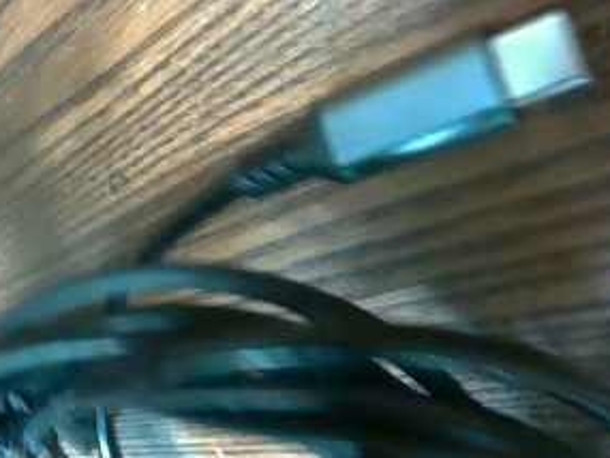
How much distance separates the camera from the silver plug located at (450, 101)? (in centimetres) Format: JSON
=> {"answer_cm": 8.6}
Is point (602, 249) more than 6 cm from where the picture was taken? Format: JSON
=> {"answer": true}
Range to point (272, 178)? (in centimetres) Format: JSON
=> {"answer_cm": 10.6}
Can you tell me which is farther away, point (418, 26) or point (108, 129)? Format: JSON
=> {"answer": "point (108, 129)"}
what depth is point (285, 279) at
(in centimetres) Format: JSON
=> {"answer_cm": 11.5}
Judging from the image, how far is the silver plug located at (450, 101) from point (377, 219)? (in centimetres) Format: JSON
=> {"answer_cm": 2.2}
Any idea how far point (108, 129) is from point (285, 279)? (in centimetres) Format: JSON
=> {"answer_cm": 4.0}
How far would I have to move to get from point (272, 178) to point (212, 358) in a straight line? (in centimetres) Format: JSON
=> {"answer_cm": 2.9}
